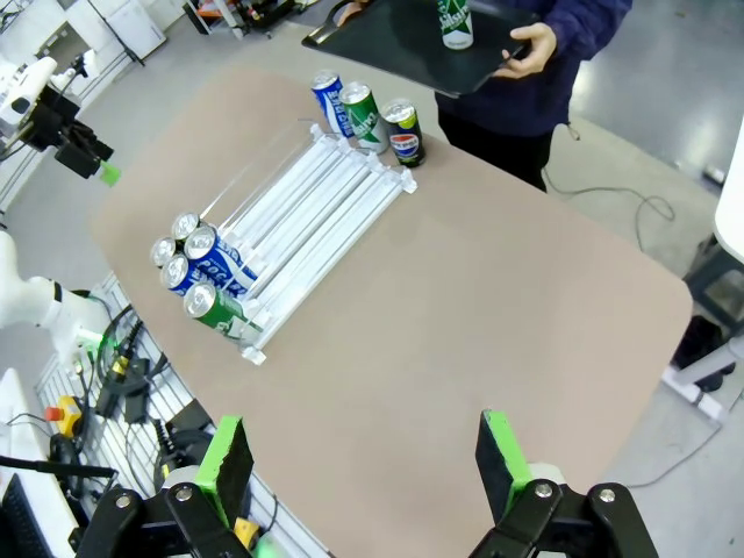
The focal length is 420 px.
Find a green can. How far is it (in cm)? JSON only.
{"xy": [207, 305], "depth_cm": 51.7}
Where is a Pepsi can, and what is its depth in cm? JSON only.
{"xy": [399, 113], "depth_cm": 59.2}
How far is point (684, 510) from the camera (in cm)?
102.3
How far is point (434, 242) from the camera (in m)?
0.62
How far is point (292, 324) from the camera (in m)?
0.64
